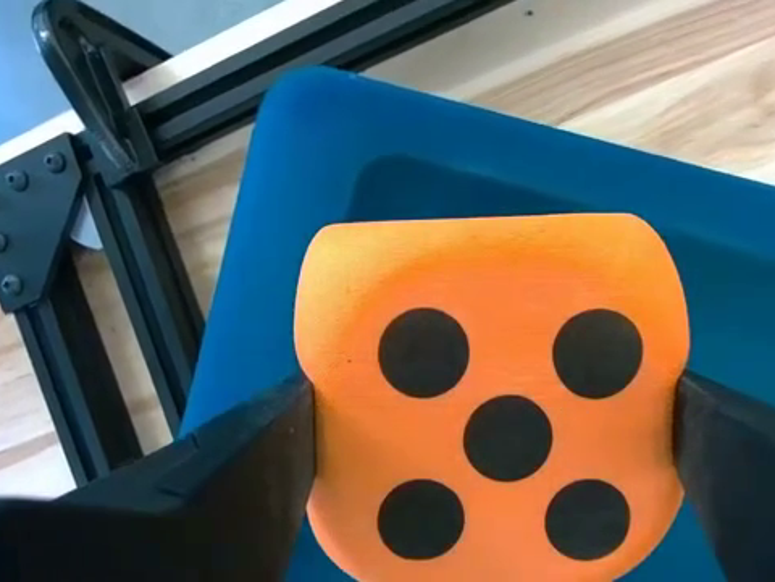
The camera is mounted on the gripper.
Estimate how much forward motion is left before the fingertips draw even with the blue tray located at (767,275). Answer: About 9.2 cm, forward only.
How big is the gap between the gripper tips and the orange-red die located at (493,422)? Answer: Roughly 1.5 cm.
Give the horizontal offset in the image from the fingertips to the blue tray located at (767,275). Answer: 11.1 cm to the right, more or less.
